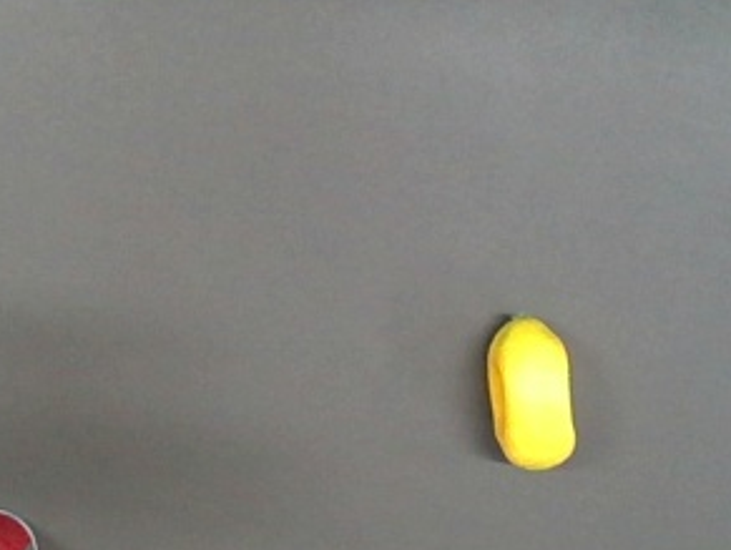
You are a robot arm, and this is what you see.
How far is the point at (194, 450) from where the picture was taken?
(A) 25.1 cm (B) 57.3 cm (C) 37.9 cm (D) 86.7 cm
(B) 57.3 cm
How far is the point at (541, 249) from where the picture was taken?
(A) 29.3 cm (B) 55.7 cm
(B) 55.7 cm
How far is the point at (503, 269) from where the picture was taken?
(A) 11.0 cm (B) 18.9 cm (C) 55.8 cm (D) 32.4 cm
(C) 55.8 cm
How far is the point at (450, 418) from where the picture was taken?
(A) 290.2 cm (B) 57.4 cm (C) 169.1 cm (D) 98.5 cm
(B) 57.4 cm
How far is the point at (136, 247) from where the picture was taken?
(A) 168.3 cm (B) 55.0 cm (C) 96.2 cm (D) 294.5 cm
(B) 55.0 cm
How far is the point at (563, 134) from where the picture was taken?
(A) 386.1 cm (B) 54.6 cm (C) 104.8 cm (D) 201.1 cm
(B) 54.6 cm
